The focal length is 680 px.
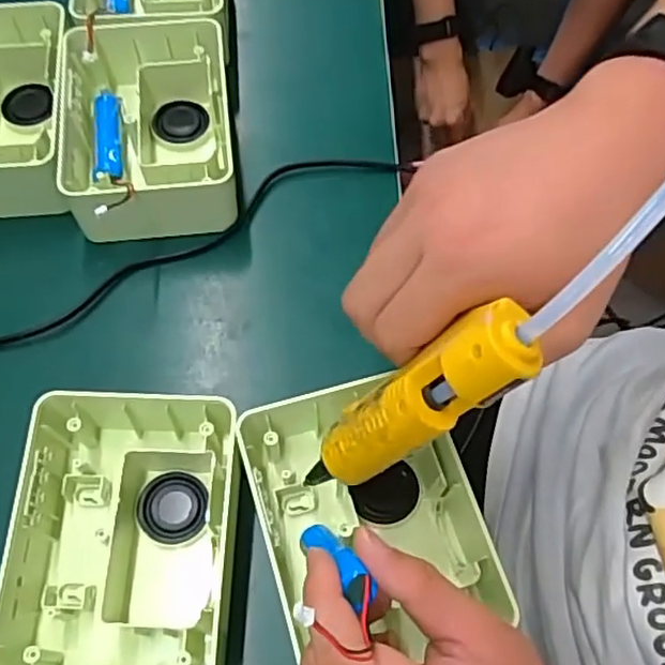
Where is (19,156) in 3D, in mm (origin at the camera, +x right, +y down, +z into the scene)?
(-197, -108, 439)

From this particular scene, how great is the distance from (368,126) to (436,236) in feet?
1.406

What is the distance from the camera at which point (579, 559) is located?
0.374 m

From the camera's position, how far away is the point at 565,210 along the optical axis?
281mm

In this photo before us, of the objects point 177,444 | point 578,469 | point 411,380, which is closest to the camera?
point 411,380

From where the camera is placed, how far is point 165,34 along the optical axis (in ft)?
1.597

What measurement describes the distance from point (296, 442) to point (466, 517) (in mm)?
104

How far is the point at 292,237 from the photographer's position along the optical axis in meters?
0.451

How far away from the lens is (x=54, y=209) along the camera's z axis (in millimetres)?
454

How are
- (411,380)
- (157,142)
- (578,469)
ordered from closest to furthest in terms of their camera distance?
(411,380)
(578,469)
(157,142)

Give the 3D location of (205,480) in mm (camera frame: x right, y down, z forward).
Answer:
(-71, 85, 371)

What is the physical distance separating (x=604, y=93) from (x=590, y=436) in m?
0.214

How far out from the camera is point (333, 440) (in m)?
0.314

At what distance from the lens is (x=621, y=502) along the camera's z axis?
36.1cm

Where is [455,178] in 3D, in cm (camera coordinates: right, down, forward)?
(5.3, -6.4, 30.1)

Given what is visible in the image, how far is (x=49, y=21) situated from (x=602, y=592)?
0.508m

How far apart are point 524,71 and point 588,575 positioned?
0.839 m

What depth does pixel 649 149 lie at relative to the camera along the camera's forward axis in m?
0.289

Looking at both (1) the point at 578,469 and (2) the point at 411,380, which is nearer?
(2) the point at 411,380

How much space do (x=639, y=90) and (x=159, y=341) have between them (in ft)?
0.936

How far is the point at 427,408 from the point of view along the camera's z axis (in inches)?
11.07

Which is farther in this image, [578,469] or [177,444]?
[578,469]

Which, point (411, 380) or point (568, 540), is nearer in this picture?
point (411, 380)
